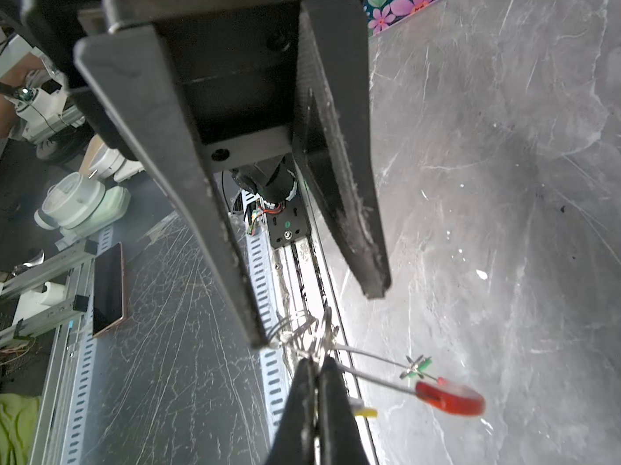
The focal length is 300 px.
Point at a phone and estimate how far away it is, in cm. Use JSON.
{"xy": [109, 266], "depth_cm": 60.8}
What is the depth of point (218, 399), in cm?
42.0
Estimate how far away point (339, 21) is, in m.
0.086
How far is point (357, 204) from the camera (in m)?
0.078
